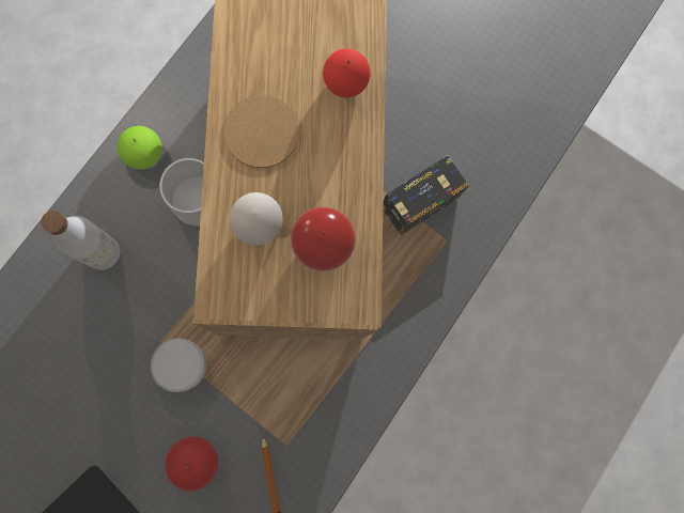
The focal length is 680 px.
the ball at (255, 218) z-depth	824 millimetres.
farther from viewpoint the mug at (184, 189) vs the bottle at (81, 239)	The mug.
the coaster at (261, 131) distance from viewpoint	908 millimetres.
